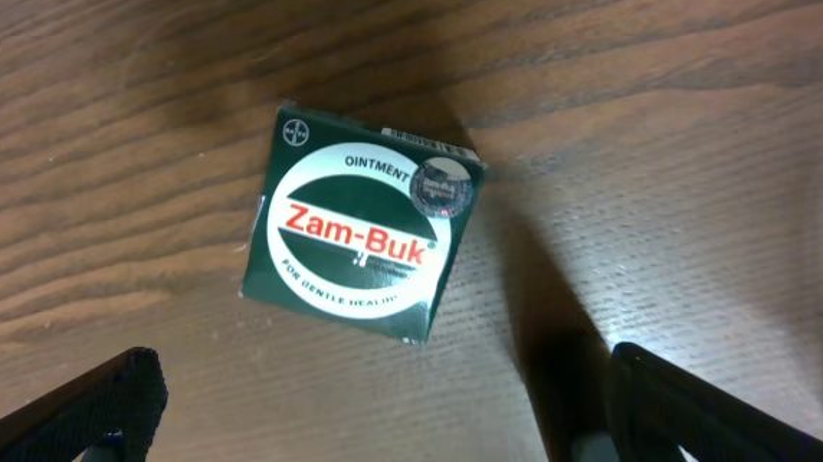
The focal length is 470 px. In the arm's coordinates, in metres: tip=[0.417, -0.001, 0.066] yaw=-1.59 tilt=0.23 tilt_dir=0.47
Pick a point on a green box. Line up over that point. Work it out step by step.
Green box: pixel (371, 189)
Where the gripper would land: (388, 274)
Offset right in the picture ≈ -0.005 m
Offset up in the picture ≈ 0.026 m
Picture right, in the arm's axes = (cos(yaw), sin(yaw)) = (cos(-1.59), sin(-1.59)) = (-0.019, -1.000)
Picture up, in the arm's axes = (-sin(yaw), cos(yaw)) = (1.000, -0.019)
Move = offset right × picture right + offset up × picture up = -0.005 × (-0.019, -1.000) + 0.026 × (1.000, -0.019) = (0.026, 0.005) m
Target = tip + move = (0.417, -0.001) + (0.026, 0.005) = (0.443, 0.004) m
Distance to move = √(0.026² + 0.005²) = 0.026 m
Already lined up (within 0.02 m)? 0.026 ≥ 0.02, so no
